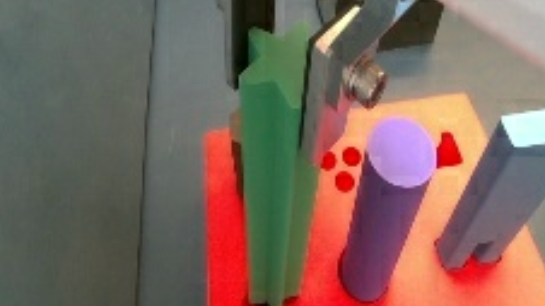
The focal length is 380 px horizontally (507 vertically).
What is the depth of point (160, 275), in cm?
32.3
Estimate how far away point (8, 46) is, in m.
0.30
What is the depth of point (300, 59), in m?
0.14
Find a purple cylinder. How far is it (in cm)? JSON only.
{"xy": [401, 157], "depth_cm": 17.7}
